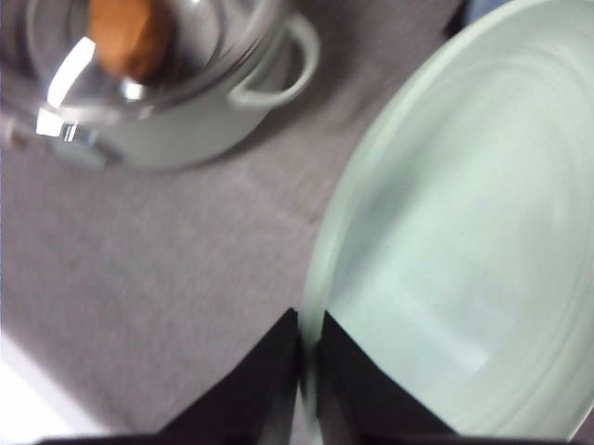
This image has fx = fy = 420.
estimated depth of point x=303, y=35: 29 cm
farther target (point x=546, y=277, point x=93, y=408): point x=93, y=408
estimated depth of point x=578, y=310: 18 cm
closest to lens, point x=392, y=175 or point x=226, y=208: point x=392, y=175
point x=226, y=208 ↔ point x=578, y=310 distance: 28 cm
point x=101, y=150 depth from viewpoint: 30 cm
